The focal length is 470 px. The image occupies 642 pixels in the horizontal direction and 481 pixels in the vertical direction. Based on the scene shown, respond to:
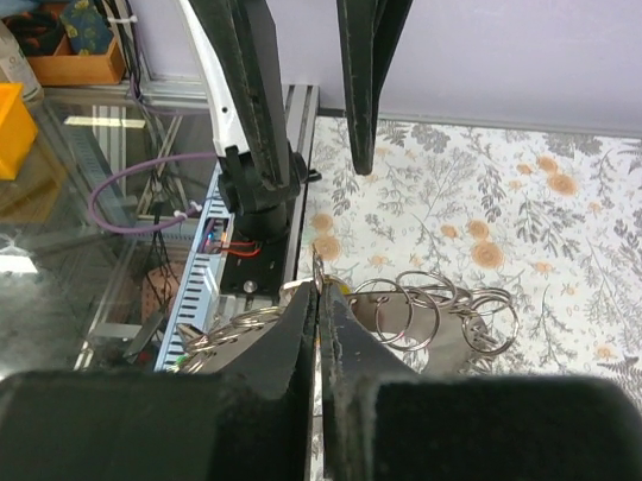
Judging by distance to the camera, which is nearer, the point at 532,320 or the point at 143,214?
the point at 532,320

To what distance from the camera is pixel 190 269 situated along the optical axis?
558 mm

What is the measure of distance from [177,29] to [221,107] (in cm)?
35.1

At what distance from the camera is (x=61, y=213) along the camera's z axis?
60.4 cm

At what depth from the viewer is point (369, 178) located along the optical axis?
651 mm

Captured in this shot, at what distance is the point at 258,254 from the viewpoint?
1.842ft

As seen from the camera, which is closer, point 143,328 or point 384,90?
point 143,328

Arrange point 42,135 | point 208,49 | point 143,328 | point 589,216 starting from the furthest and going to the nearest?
point 42,135 > point 589,216 > point 143,328 > point 208,49

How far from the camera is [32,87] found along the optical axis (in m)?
0.702

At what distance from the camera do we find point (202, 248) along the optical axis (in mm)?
575

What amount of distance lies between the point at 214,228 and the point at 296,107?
0.836ft

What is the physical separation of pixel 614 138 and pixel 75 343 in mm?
799

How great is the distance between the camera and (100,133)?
69.8cm

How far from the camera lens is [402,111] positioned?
2.591ft

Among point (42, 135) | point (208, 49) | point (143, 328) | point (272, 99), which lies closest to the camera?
point (272, 99)

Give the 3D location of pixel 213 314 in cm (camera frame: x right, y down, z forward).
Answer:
(-12.0, 8.2, 52.2)

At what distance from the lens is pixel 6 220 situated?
0.595 m

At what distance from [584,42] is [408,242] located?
41.1cm

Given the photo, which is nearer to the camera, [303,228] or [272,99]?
[272,99]

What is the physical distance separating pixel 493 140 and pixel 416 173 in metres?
0.148

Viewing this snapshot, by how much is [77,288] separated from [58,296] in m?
0.022

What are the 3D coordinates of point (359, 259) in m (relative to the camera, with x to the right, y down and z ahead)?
(0.047, 0.023, 0.571)

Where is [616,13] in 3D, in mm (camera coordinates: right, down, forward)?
(410, -315, 632)
